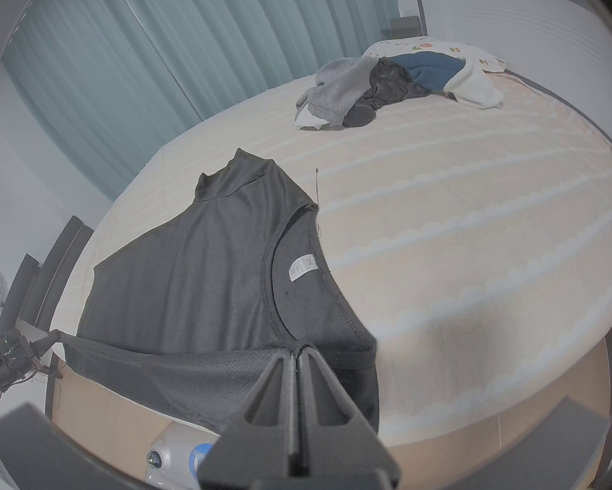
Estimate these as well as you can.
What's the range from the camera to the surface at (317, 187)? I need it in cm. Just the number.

27

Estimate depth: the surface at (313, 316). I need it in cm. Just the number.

16

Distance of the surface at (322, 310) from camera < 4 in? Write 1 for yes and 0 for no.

0

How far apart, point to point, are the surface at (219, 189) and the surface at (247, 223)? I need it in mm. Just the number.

140

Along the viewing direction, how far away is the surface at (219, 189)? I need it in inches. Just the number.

14

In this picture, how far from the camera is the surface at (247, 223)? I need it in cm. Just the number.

26

